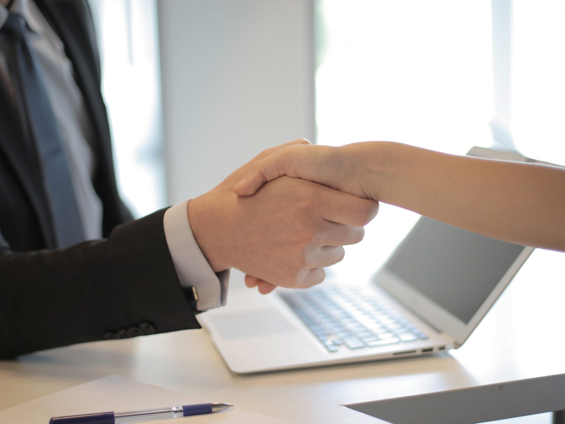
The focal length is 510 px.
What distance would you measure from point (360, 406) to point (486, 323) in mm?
378

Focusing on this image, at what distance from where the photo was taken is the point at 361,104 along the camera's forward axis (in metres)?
3.19

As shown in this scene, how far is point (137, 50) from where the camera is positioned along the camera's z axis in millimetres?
3075

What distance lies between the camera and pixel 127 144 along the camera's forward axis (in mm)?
3099

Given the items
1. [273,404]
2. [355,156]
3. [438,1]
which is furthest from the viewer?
[438,1]

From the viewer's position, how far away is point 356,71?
10.4 ft

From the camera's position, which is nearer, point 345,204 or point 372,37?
point 345,204

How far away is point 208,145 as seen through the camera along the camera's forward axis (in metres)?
3.16

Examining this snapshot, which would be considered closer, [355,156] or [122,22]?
[355,156]

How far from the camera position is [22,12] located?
1.13 m

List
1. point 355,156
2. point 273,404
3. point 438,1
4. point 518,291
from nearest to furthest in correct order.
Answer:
1. point 273,404
2. point 355,156
3. point 518,291
4. point 438,1

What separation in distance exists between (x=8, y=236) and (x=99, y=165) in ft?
1.30

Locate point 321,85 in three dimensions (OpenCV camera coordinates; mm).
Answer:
(248, -794, 3176)

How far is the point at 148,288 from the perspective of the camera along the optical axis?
2.33 feet

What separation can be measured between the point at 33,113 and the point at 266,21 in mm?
2244

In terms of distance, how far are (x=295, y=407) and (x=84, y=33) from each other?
1.24 meters

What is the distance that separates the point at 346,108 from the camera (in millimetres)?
3187

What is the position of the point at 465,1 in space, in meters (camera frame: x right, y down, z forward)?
(1.03, -1.19, 2.80)

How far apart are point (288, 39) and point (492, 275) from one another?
2666 mm

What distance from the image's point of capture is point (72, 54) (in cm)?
135

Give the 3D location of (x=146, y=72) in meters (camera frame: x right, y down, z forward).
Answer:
(-0.81, -0.83, 3.08)

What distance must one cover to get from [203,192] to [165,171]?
0.27 metres

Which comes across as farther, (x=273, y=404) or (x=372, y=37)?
(x=372, y=37)
